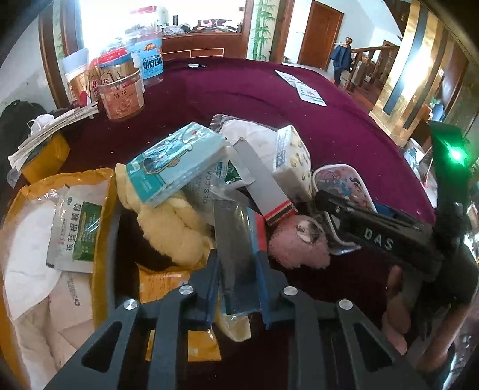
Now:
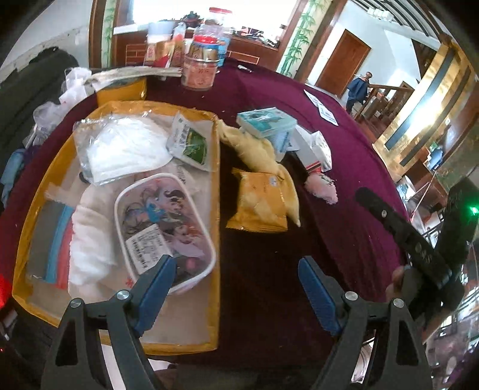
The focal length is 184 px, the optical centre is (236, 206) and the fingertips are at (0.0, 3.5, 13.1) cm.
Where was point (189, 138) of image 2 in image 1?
[83, 223]
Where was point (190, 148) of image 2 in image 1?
[80, 247]
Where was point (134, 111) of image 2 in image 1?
[41, 192]
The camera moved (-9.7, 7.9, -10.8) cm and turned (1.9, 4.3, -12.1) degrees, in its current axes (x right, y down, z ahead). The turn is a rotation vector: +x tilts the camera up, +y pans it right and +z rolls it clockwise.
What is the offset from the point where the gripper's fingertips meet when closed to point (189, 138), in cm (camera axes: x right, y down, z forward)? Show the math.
Match in image 1: (83, 223)
Lens distortion: too large to triangulate
Depth by eye ~ 22.3 cm
Right of the camera ~ -6.1 cm
Down from the camera ~ -8.9 cm
From the fingertips = (right, down, depth) - fingertips = (-6.1, -8.9, 22.3) - (0.0, 3.5, 13.1) = (-6.1, -12.4, 9.2) cm
Between the fingers? no
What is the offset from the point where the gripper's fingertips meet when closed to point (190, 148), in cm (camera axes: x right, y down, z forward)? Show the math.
Match in image 1: (80, 247)
Lens distortion: too large to triangulate
Depth by eye ~ 21.5 cm
Right of the camera ~ -5.7 cm
Down from the camera ~ -7.1 cm
From the fingertips = (right, down, depth) - fingertips = (-5.7, -7.1, 21.5) - (0.0, 3.5, 13.1) = (-5.7, -10.6, 8.4) cm
Between the fingers? no
